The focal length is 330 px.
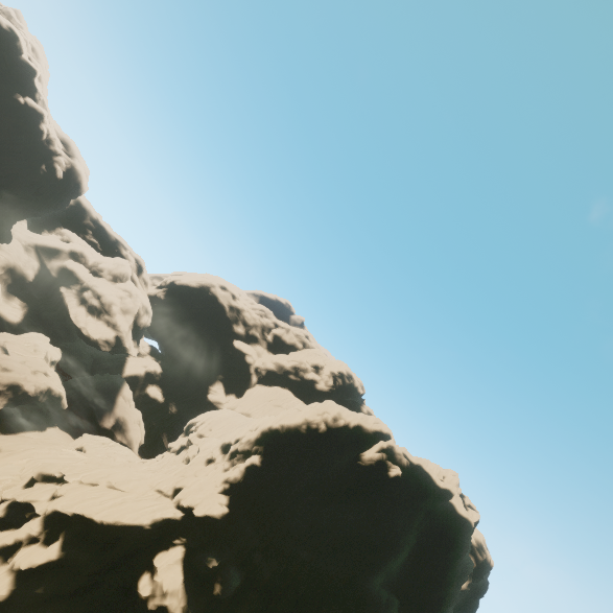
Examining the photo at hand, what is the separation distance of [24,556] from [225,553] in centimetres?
1676

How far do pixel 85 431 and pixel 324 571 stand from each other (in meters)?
56.3

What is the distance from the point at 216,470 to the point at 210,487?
10.2 feet

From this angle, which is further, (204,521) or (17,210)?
(17,210)

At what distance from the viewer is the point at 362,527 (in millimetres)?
36363

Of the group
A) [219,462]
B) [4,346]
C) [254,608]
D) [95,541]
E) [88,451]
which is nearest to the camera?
[95,541]

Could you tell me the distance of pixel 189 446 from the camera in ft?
176

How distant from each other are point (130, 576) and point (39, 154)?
223 ft

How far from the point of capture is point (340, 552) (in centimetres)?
3645

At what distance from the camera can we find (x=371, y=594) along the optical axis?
117 ft

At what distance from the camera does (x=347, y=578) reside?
3657 centimetres

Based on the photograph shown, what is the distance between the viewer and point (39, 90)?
5929cm

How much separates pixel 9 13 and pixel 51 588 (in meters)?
94.5

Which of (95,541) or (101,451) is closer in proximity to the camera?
(95,541)

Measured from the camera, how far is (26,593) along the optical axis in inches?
1017

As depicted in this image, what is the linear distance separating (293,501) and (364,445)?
10.1m

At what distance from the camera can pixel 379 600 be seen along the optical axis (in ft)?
118

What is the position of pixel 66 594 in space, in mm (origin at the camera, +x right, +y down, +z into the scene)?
(-19367, 23248, 27168)

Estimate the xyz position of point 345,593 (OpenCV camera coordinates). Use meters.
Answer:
(4.19, 31.07, 36.39)

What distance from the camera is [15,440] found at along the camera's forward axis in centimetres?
4465

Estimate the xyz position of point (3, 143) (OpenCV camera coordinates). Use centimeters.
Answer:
(-5094, -2740, 5610)

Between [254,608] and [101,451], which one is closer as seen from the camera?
[254,608]

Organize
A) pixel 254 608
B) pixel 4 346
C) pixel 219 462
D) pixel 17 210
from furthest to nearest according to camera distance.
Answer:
pixel 17 210
pixel 4 346
pixel 219 462
pixel 254 608
